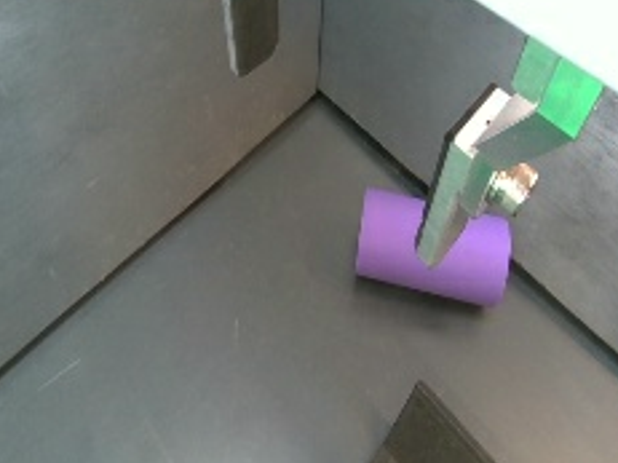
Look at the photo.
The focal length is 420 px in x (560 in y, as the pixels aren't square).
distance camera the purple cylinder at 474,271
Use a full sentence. The distance from the camera to the purple cylinder at 474,271 is 0.279 m.
